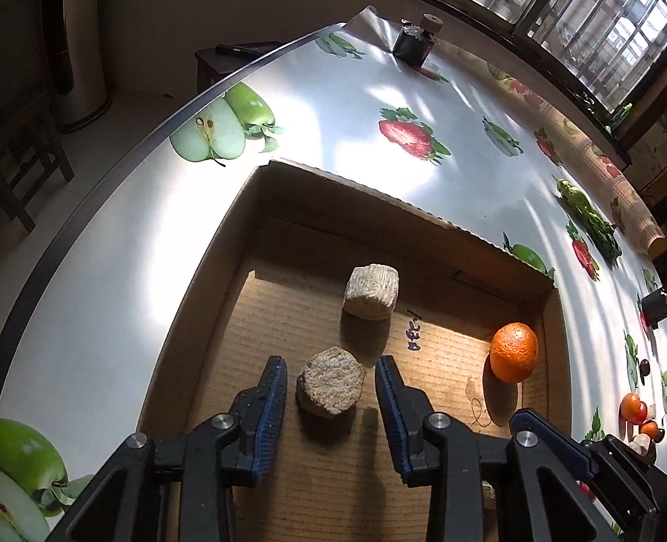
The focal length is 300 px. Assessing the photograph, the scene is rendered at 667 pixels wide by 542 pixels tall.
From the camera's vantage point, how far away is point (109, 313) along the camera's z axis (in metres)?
0.105

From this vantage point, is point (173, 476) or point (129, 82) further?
point (129, 82)

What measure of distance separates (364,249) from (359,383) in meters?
0.078

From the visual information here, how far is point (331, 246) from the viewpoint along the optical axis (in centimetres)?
16.5

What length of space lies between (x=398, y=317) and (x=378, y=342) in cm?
2.0

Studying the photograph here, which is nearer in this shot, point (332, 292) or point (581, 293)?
point (332, 292)

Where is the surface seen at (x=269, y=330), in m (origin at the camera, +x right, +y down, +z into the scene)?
(-0.030, 0.028, 0.135)

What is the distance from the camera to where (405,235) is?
6.19 inches

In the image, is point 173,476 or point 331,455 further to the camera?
point 331,455

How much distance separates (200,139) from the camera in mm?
156

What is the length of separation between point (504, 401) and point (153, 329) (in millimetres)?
200

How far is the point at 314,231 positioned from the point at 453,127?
0.252 m

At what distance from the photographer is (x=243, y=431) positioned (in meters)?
0.073

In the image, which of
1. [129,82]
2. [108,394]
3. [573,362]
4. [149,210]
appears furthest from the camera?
[129,82]

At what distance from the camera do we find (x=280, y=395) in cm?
10.0

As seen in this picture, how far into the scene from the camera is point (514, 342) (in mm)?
139

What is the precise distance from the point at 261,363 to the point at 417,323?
86mm

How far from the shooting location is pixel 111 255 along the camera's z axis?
11.0 centimetres

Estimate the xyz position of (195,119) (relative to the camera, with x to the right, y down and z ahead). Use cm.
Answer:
(-8.4, -9.4, 15.3)

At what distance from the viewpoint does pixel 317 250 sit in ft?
0.529

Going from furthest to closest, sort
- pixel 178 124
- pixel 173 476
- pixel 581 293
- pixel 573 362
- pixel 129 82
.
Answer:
1. pixel 129 82
2. pixel 581 293
3. pixel 573 362
4. pixel 178 124
5. pixel 173 476

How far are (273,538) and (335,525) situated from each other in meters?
0.028

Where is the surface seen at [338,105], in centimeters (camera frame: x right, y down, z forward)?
(0.5, -15.5, 24.9)
